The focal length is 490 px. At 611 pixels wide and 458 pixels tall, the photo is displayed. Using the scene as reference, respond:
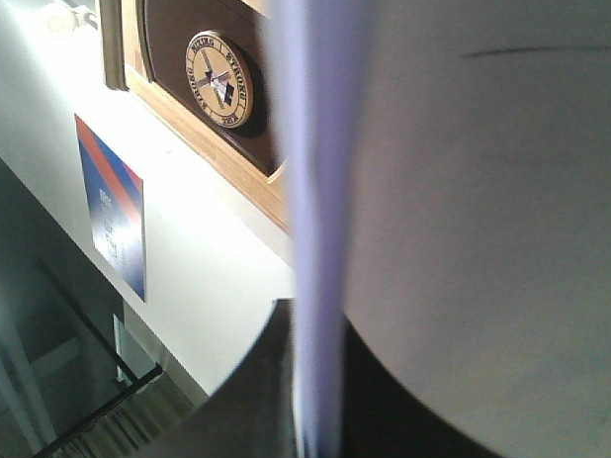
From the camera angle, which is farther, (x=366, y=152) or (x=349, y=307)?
(x=349, y=307)

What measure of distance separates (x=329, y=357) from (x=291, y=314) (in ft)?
0.060

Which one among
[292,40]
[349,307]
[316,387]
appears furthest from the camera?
[349,307]

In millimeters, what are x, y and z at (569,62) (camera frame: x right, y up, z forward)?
(137, 86, 249)

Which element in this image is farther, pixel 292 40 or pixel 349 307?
pixel 349 307

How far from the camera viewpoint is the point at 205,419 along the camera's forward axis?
6.9 cm

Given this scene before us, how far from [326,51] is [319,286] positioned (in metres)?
0.037

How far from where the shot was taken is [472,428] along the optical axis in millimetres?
472

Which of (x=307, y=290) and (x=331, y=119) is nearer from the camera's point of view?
(x=307, y=290)

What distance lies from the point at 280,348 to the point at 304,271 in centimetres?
2.3

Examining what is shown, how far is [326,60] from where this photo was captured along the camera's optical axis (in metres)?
0.075

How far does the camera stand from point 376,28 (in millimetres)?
328

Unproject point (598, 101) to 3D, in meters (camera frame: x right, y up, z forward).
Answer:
(0.150, 0.066, 0.248)

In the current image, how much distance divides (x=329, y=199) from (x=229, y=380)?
0.289 feet

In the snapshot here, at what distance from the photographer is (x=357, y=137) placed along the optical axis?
382mm

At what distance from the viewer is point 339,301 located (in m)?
0.194

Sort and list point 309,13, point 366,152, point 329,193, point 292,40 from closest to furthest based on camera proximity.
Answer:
point 309,13 < point 329,193 < point 292,40 < point 366,152

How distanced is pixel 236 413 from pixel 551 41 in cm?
26.4

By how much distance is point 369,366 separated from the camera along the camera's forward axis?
8.4 cm

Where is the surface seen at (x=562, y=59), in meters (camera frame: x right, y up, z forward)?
(0.135, 0.089, 0.253)

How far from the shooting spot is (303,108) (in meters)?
0.088

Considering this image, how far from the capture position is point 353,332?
0.097 metres
